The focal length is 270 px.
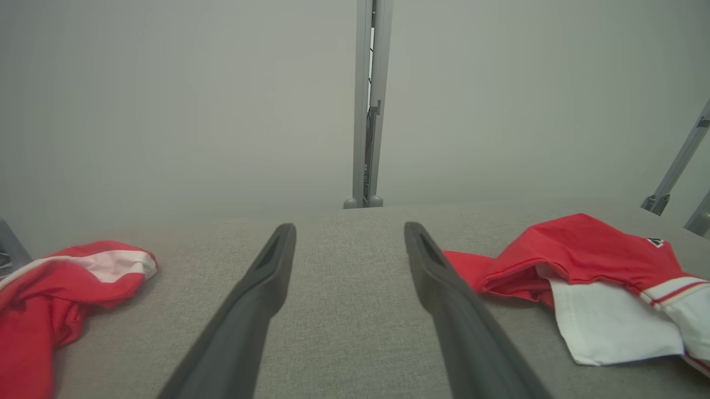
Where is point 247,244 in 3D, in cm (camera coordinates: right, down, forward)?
(-14.8, 4.6, 37.3)

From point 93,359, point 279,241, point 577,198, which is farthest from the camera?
point 577,198

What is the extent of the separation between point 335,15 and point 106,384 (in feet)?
2.159

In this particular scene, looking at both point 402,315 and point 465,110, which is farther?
point 465,110

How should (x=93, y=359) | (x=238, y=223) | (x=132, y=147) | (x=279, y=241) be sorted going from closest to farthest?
(x=279, y=241) → (x=93, y=359) → (x=238, y=223) → (x=132, y=147)

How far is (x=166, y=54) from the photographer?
1.750 feet

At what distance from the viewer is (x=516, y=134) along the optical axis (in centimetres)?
73.1

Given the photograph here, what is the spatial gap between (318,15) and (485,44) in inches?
14.90

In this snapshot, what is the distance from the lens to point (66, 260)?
274mm

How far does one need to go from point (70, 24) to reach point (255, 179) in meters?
0.459

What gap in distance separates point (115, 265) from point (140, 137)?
0.457m

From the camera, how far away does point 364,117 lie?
66.3 cm

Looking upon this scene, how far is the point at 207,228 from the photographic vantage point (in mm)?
419

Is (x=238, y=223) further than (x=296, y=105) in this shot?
No

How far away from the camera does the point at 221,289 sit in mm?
297

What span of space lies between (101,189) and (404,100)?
78.4 centimetres

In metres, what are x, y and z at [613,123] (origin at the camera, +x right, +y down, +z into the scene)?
(0.735, -0.249, 0.740)

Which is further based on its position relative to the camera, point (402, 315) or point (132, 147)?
point (132, 147)

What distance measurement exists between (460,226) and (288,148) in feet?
1.472

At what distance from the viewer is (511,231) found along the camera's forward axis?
1.334 ft

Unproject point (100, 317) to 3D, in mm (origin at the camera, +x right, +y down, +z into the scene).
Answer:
(-259, 108, 263)

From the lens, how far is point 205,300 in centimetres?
28.3

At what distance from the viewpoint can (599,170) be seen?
0.817 m
